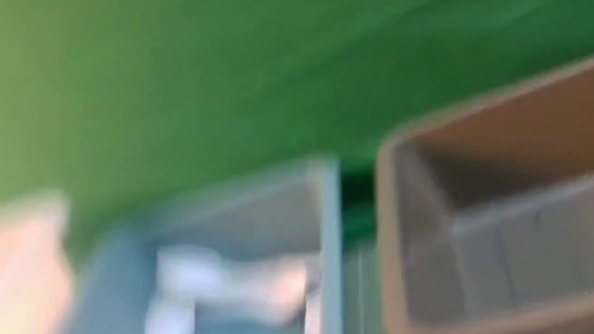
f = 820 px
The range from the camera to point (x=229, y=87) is 26.6 inches.
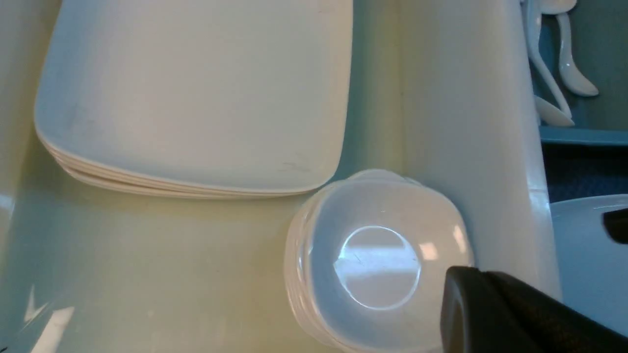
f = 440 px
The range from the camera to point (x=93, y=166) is 12.3 inches.
